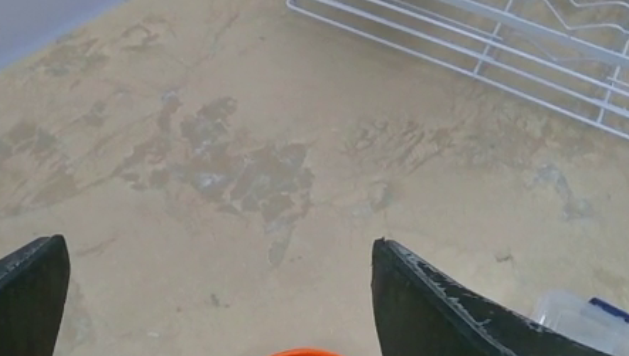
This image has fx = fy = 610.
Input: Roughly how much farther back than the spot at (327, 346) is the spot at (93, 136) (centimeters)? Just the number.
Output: 8.5
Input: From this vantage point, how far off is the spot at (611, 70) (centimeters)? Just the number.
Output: 59.3
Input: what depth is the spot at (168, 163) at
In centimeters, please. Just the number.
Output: 53.4
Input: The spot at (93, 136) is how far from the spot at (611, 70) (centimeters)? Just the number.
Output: 48.4
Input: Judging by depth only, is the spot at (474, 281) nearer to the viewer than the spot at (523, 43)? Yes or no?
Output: yes
